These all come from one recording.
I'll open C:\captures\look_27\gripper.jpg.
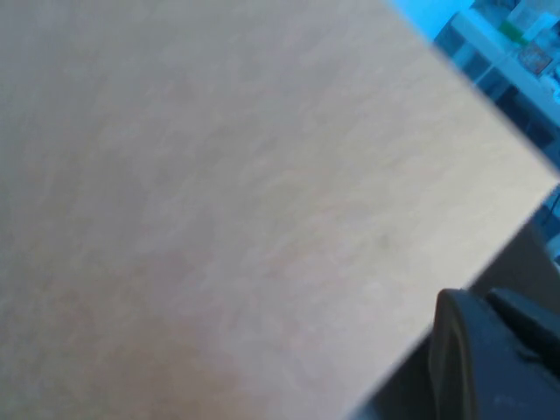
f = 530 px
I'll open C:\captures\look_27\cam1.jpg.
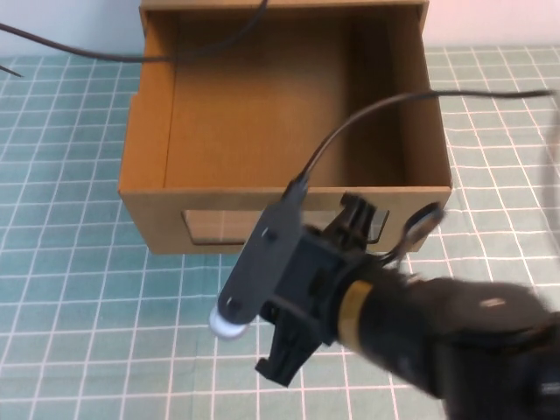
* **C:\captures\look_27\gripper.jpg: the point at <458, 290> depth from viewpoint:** 11.6cm.
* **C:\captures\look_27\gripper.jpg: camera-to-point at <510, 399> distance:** 7.3cm.
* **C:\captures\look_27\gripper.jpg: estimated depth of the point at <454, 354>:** 9.9cm.
